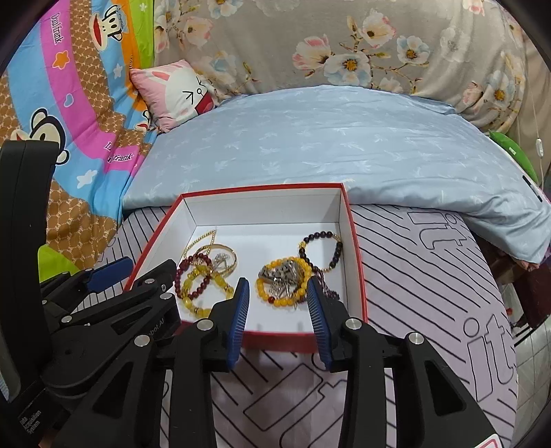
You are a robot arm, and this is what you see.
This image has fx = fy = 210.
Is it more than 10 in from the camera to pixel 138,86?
yes
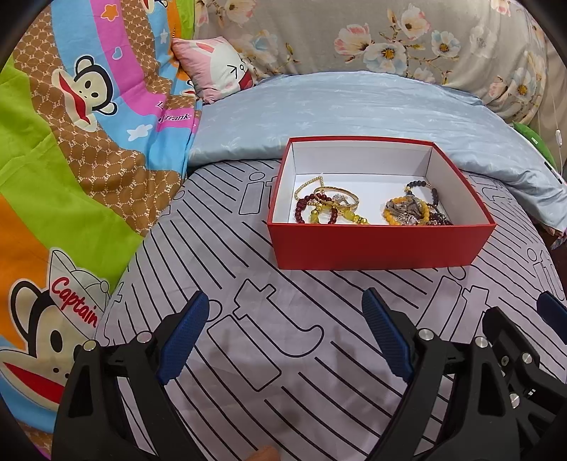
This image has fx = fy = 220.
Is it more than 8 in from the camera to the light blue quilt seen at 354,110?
yes
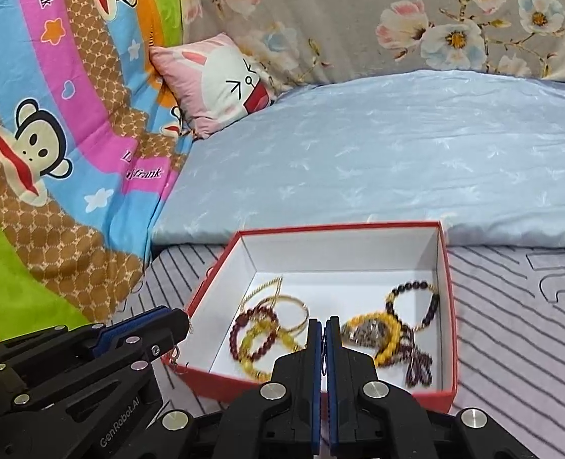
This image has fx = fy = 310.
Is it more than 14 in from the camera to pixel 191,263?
yes
